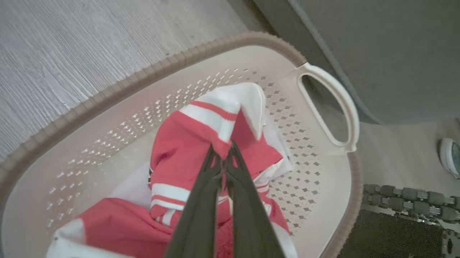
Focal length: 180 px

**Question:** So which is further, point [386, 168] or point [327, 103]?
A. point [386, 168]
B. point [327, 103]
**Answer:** A.

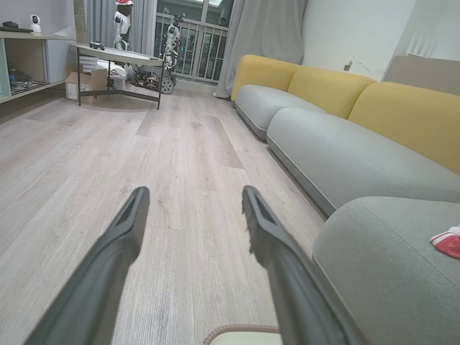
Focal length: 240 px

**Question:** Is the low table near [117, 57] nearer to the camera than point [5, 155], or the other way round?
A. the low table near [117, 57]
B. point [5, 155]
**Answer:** B.

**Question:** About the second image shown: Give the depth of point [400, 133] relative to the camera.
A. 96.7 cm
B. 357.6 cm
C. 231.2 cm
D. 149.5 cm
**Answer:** D.

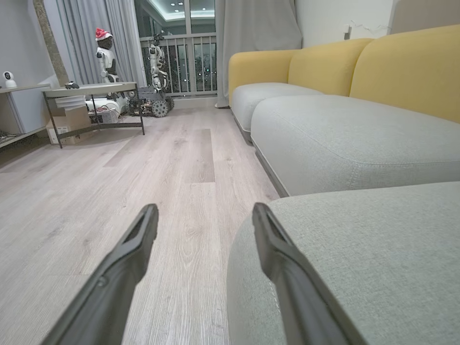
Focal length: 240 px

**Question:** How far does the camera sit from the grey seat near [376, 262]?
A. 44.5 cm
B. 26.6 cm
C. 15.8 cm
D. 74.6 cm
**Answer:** B.

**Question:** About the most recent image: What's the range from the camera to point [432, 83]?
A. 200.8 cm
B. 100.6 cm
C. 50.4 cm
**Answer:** B.

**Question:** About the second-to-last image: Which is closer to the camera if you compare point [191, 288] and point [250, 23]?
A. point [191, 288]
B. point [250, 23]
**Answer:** A.

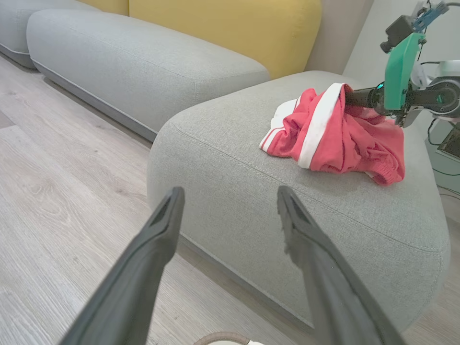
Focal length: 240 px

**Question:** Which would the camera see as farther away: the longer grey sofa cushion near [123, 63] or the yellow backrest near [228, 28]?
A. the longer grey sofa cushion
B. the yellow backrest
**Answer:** B.

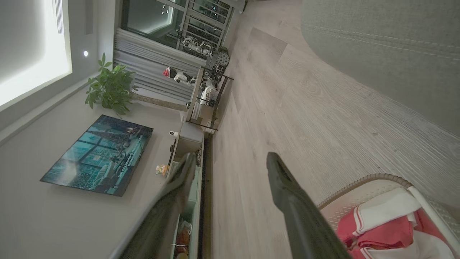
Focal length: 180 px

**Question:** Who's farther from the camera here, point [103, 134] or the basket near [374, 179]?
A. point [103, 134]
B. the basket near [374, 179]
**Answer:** A.

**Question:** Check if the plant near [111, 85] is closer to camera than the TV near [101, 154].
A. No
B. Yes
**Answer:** A.

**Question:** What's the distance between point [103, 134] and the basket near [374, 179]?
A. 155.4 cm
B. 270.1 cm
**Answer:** B.

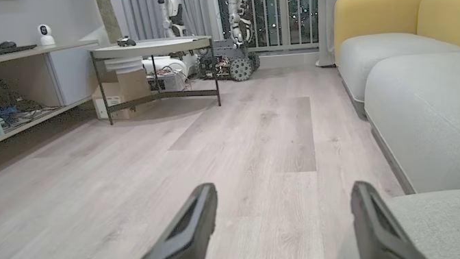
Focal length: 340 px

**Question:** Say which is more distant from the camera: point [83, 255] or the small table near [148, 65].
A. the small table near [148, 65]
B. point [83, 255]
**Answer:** A.

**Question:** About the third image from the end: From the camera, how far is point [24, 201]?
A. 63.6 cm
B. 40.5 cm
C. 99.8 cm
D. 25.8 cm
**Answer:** A.

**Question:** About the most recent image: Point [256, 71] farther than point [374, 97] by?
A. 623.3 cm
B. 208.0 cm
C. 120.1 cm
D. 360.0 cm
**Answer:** B.

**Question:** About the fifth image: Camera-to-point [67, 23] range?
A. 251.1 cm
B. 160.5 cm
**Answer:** A.

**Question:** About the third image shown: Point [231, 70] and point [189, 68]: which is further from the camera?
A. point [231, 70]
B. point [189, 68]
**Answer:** B.

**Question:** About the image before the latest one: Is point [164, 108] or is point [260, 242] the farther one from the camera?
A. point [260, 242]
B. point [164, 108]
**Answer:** B.

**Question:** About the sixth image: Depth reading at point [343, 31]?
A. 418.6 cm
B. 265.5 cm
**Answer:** B.

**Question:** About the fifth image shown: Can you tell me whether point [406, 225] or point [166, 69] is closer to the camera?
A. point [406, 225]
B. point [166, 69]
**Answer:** A.

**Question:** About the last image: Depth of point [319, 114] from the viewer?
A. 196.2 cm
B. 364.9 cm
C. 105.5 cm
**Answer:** A.

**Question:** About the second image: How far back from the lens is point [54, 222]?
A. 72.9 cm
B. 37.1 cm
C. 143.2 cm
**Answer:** A.

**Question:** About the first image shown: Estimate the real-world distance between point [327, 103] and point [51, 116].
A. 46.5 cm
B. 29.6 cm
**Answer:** A.

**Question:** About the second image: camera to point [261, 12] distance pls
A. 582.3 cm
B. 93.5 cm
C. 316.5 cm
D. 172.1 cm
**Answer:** C.

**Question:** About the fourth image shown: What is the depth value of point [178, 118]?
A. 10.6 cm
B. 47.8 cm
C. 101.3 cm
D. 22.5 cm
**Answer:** B.

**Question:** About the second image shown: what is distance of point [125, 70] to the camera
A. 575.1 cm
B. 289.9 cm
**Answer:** B.

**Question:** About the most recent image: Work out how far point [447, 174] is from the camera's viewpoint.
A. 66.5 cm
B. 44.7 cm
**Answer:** A.

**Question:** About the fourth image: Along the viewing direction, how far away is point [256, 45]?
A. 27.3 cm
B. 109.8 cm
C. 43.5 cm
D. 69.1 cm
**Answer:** B.

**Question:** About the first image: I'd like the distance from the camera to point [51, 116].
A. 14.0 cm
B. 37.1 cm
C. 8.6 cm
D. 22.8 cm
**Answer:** D.

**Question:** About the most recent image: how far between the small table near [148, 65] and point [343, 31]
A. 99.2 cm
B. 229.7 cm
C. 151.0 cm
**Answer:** C.

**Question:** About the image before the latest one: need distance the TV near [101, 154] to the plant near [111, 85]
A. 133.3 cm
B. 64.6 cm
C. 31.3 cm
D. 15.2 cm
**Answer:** A.

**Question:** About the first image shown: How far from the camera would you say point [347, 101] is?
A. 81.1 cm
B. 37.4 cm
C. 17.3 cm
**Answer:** C.

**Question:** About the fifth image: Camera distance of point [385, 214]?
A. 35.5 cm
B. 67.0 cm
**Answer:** A.

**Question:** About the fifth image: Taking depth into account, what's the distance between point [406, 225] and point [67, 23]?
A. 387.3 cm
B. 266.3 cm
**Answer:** A.

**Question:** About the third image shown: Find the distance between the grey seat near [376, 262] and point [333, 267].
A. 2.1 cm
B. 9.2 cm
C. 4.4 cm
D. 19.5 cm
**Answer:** C.

